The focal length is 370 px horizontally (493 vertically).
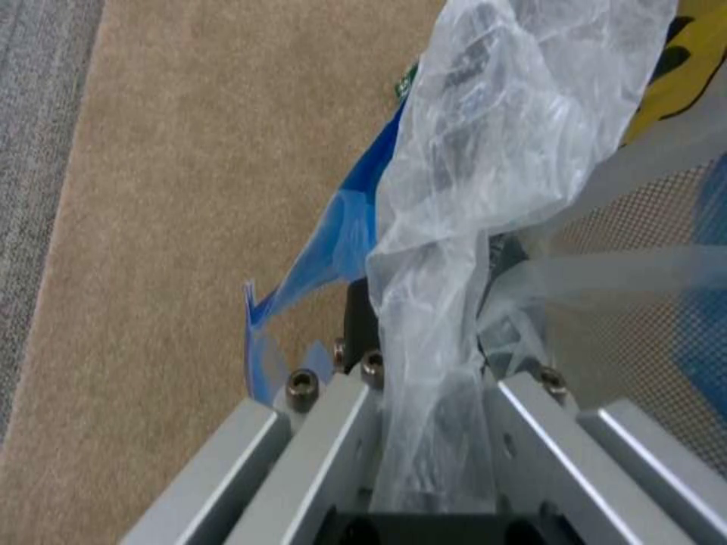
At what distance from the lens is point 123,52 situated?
1.566 ft

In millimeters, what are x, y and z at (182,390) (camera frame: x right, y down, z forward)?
(-183, 87, 370)

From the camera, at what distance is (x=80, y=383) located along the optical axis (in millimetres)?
360

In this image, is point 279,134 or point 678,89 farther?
point 279,134

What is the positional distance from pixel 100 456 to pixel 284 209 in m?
0.262

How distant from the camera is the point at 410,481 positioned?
0.095 meters

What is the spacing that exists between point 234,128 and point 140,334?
8.48 inches

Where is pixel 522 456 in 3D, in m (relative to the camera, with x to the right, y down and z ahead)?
(0.036, 0.031, 0.082)

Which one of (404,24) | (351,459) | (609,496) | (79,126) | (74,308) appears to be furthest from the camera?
(404,24)

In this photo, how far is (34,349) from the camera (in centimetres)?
36.3

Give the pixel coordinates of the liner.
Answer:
[454,226]

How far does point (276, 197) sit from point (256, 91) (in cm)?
12.5

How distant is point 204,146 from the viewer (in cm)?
45.3

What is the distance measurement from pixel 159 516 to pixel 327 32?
0.557 metres

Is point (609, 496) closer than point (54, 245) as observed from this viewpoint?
Yes

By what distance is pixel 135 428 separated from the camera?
355 millimetres

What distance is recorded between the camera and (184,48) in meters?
0.492

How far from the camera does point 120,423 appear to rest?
1.163ft
